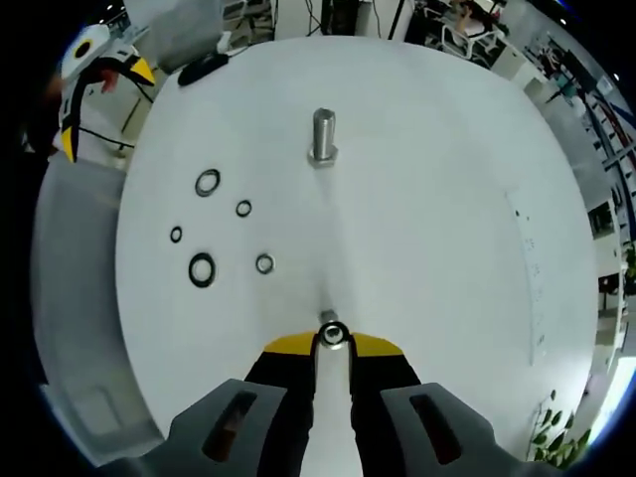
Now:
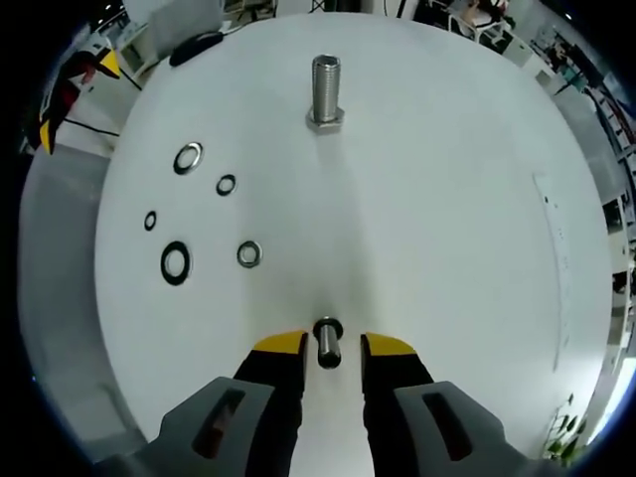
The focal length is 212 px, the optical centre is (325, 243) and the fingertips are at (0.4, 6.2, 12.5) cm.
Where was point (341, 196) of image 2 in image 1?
[335, 220]
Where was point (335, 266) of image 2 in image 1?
[332, 276]
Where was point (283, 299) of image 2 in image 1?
[292, 300]
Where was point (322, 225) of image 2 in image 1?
[321, 242]
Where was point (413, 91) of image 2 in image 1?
[399, 121]
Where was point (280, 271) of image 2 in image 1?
[290, 278]
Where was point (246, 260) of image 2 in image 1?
[263, 268]
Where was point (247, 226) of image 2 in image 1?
[263, 241]
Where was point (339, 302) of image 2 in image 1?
[336, 305]
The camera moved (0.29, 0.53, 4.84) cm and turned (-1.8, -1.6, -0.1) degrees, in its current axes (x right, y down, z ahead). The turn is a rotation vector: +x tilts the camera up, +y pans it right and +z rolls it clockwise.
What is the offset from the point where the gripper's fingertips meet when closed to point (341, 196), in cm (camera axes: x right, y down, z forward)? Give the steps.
Same point in image 1: (335, 220)
Lens distortion: too large to triangulate
Depth ≈ 14.9 cm
Right of the camera = (x − centre x) × depth / focal length = (341 − 325) × 14.9 / 212 = 1.1 cm
Down from the camera = (y − centre y) × depth / focal length = (196 − 243) × 14.9 / 212 = -3.3 cm
From the fingertips = (right, down, depth) − fingertips = (1.1, -3.3, 14.9) − (0.4, 6.2, 12.5) = (0.7, -9.5, 2.4) cm
Between the fingers? no
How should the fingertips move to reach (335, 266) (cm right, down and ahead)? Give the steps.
Same point in image 1: (332, 276)
Lens distortion: small
With the camera's turn undone = (332, 276) rotated by (1.8, 1.6, 0.1) degrees = (338, 269)
Shift in x = 338 − 335 = 3 px, too small to triangulate
Depth ≈ 14.0 cm
Right of the camera = (x − centre x) × depth / focal length = (335 − 325) × 14.0 / 212 = 0.7 cm
Down from the camera = (y − centre y) × depth / focal length = (266 − 243) × 14.0 / 212 = 1.5 cm
From the fingertips = (right, down, depth) − fingertips = (0.7, 1.5, 14.0) − (0.4, 6.2, 12.5) = (0.3, -4.7, 1.5) cm
Between the fingers? no
